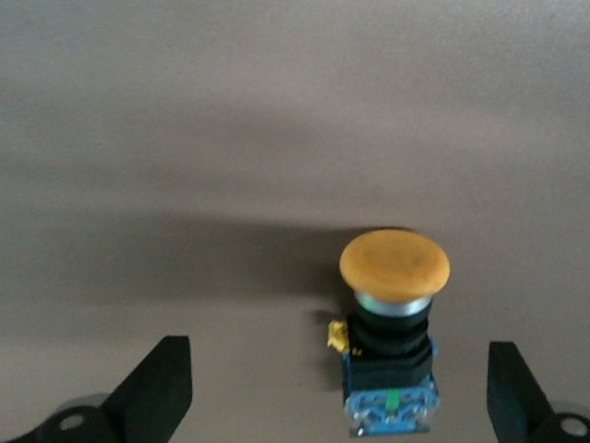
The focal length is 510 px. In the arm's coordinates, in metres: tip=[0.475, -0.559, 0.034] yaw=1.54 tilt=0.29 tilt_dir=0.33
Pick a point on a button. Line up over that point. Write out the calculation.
Button: pixel (390, 363)
Going straight down, the gripper lands at: (337, 321)
Offset right in the image ≈ 0.017 m
Offset up in the image ≈ -0.005 m
Image right, in the arm's axes = (cos(yaw), sin(yaw)) = (cos(1.54), sin(1.54)) = (0.031, 1.000)
Image up, in the arm's axes = (-sin(yaw), cos(yaw)) = (-1.000, 0.031)
Move = offset right * image right + offset up * image up = 0.017 * (0.031, 1.000) + (-0.005) * (-1.000, 0.031) = (0.006, 0.017) m
Goal = tip + move = (0.475, -0.559) + (0.006, 0.017) = (0.481, -0.542) m
Distance to move = sqrt(0.006^2 + 0.017^2) = 0.018 m
Lined up already (within 0.02 m)? 0.018 < 0.02, so yes
